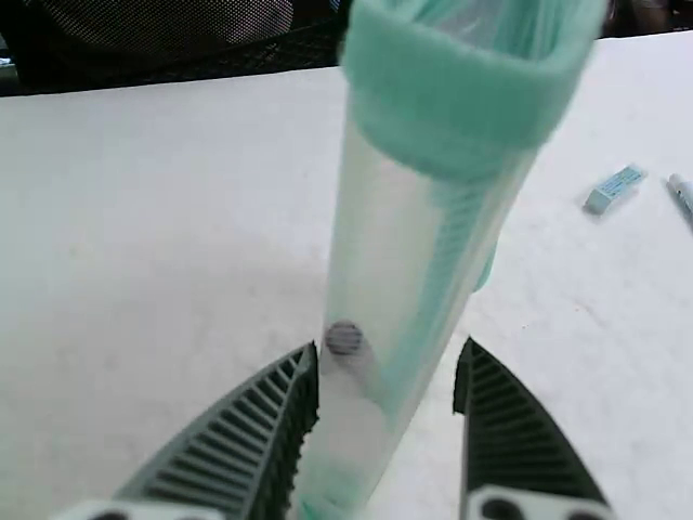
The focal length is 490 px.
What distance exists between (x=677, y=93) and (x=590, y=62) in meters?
0.08

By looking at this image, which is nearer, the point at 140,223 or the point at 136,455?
the point at 136,455

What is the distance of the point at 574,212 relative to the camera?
1.090 feet

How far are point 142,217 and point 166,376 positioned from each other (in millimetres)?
122

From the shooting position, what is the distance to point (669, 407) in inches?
9.70

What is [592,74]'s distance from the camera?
0.44 m

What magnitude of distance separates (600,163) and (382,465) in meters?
0.28

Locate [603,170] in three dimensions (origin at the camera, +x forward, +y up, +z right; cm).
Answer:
(35.9, 6.8, 18.7)

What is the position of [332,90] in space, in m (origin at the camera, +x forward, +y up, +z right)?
(0.420, 0.148, -0.013)

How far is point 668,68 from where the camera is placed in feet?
1.47

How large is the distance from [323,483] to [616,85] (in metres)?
0.41

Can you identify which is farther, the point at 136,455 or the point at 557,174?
the point at 557,174

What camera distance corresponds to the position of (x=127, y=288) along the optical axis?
29.0 cm

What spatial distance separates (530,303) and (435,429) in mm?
97

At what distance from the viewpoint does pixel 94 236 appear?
0.32 meters

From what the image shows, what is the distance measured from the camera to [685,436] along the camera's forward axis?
237mm

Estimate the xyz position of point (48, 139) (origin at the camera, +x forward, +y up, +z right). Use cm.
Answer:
(37.5, 9.5, -22.9)

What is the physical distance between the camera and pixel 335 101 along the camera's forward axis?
409 mm

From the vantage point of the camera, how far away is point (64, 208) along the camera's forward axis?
33.0 cm

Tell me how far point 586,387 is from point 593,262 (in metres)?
0.09
